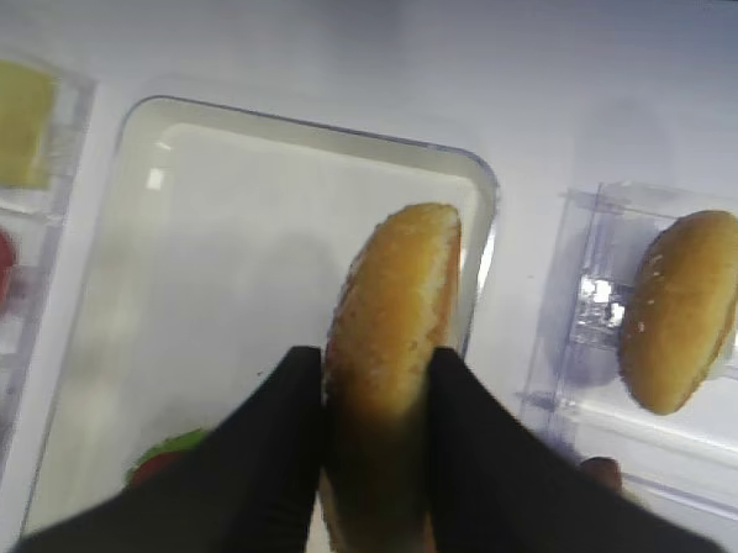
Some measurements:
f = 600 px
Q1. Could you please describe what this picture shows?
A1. A dark gripper holds a golden-brown, bread-like item over a white tray, with clear containers of other food-like items on either side.

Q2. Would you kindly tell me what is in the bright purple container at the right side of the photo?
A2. The container on the right is actually clear, not purple, and it holds a brown, bread-like item.

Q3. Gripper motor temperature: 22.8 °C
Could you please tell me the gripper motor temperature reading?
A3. It is 22.8 °C.

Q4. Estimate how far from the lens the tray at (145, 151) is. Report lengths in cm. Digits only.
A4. 41.8

